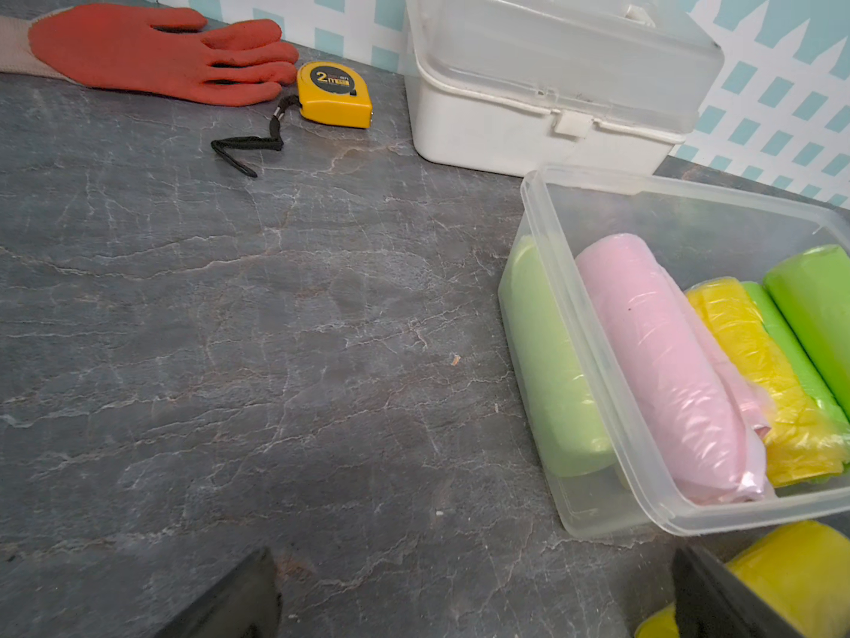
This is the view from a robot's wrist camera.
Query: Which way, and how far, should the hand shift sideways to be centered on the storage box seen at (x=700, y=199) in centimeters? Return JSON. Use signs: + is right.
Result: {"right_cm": 16.6}
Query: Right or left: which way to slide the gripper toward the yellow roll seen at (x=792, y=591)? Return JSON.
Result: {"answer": "right"}
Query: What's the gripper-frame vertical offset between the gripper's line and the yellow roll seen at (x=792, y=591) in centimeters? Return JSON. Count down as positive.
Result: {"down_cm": 10.0}
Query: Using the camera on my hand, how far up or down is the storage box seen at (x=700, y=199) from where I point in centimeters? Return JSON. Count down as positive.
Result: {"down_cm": -4.7}
